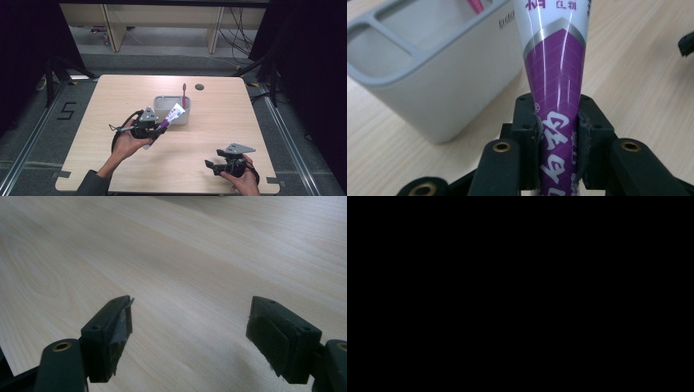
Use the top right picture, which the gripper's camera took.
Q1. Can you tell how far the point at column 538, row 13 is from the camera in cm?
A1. 7.7cm, roughly.

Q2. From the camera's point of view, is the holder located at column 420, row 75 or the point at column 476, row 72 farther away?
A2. The point at column 476, row 72 is further.

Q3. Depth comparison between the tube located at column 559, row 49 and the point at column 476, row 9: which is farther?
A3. The point at column 476, row 9 lies farther out.

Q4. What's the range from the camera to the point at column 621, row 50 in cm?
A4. The point at column 621, row 50 sits about 29.8cm away.

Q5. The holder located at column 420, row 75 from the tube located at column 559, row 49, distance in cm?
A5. Best guess: 10.7cm.

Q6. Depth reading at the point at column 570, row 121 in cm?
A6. Estimated at 8.1cm.

